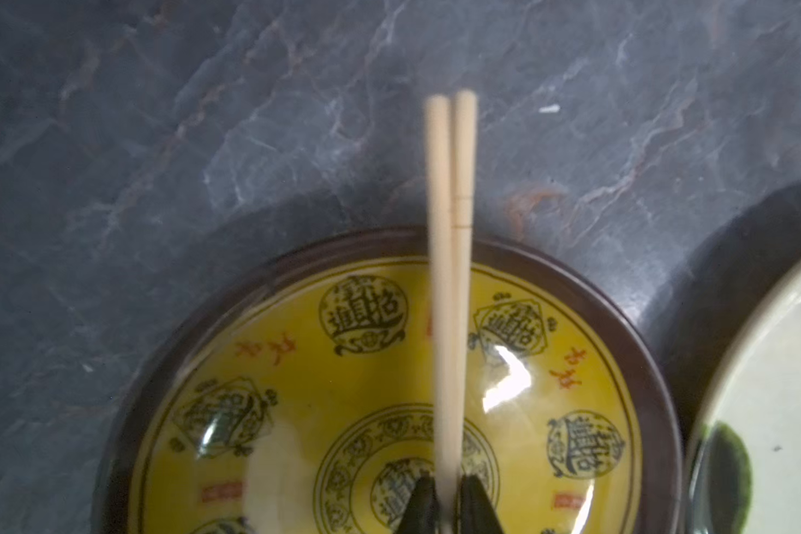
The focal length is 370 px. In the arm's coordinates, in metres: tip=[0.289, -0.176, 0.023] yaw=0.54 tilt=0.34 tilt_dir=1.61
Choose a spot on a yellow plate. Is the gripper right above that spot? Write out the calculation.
Yellow plate: pixel (181, 360)
Going straight down, the gripper lands at: (447, 491)
Gap right in the picture: about -0.058 m
Gap up in the picture: about 0.037 m
Picture right, in the arm's axes = (cos(yaw), sin(yaw)) = (cos(0.54), sin(0.54)) = (0.858, 0.514)
Picture up, in the arm's axes = (-sin(yaw), cos(yaw)) = (-0.514, 0.858)
Move = gap right * picture right + gap up * picture up = -0.058 * (0.858, 0.514) + 0.037 * (-0.514, 0.858) = (-0.069, 0.002) m
Target = tip + move = (0.289, -0.176) + (-0.069, 0.002) = (0.220, -0.174) m
Distance to move = sqrt((-0.069)^2 + 0.002^2) = 0.069 m
Lined up (within 0.02 m)? 0.069 >= 0.02, so no
